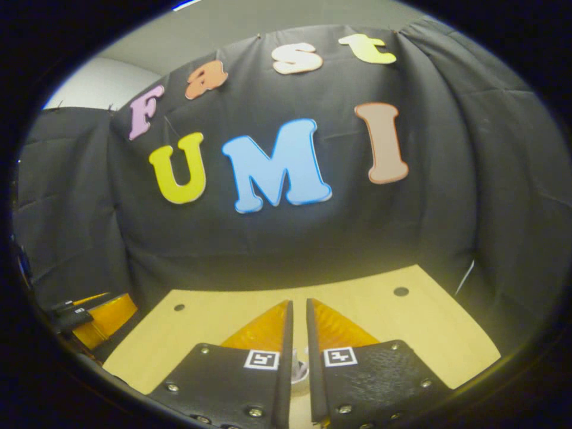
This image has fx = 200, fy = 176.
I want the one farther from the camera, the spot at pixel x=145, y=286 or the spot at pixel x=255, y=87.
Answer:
The spot at pixel x=145, y=286.
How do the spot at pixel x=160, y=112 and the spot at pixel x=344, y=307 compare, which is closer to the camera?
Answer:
The spot at pixel x=344, y=307.
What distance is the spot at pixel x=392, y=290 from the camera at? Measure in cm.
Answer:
53.5 cm.
